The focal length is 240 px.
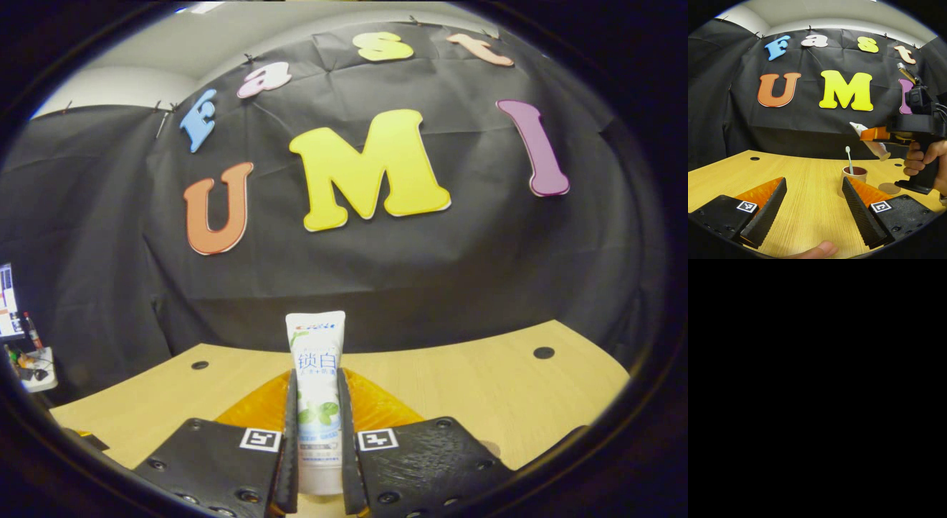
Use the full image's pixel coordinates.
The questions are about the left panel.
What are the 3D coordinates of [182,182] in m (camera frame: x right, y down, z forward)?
(-0.665, -0.371, 0.736)

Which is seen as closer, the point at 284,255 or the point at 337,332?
the point at 337,332

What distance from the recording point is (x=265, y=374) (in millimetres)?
478

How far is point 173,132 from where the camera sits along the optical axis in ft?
2.486

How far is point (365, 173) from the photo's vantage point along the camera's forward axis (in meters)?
0.531

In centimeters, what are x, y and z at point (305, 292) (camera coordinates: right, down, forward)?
(-9.8, 9.8, 58.2)

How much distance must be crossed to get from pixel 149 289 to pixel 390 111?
1252 mm

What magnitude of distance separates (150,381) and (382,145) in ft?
3.147

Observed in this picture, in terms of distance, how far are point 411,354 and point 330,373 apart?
47.9 centimetres

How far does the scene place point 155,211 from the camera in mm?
756

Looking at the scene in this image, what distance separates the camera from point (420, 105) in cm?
45.7

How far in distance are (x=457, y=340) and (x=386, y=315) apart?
209mm

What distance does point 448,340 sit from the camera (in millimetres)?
512

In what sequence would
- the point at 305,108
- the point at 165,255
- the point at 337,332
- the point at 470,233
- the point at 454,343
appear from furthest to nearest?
the point at 165,255, the point at 305,108, the point at 454,343, the point at 470,233, the point at 337,332

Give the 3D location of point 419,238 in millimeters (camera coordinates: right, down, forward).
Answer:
(171, -53, 504)

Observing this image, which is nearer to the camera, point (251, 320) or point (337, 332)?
point (337, 332)

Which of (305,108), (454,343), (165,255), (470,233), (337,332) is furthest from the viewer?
(165,255)

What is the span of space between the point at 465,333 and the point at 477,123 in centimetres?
59.9

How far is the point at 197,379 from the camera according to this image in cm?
43.1

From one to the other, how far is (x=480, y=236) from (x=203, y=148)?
1.006 metres

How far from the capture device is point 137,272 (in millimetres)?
734

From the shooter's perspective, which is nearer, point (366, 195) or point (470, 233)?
point (470, 233)

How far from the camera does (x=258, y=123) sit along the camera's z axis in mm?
619
